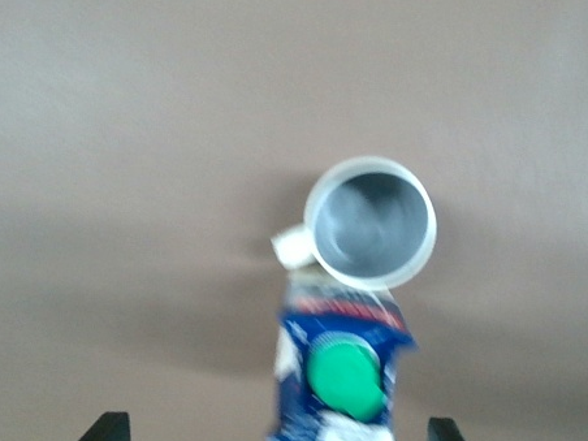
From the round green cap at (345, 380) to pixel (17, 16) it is 0.385 metres.
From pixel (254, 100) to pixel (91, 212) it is 0.163 metres.
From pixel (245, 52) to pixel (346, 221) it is 0.157 metres.
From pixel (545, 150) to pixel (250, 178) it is 0.238 metres.
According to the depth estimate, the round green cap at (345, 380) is 0.259 metres from the camera.
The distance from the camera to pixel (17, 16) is 0.419 metres.
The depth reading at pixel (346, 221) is 0.408 metres.
